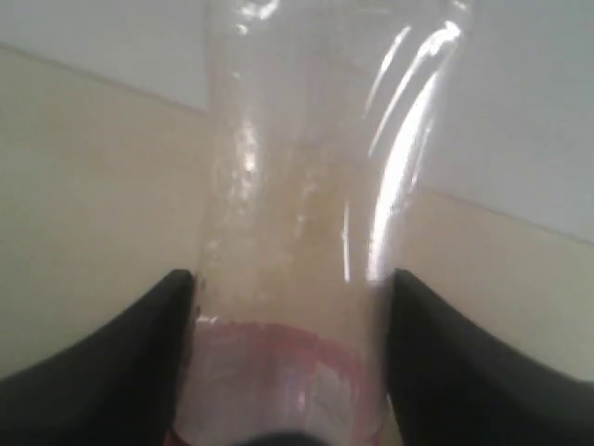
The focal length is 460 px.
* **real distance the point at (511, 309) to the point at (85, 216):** 498 millimetres
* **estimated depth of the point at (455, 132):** 506 millimetres
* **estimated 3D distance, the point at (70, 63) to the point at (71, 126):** 71 millimetres
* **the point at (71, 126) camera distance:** 444 millimetres
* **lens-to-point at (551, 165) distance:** 545 millimetres
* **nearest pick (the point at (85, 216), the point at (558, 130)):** the point at (85, 216)
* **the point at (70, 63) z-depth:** 465 millimetres
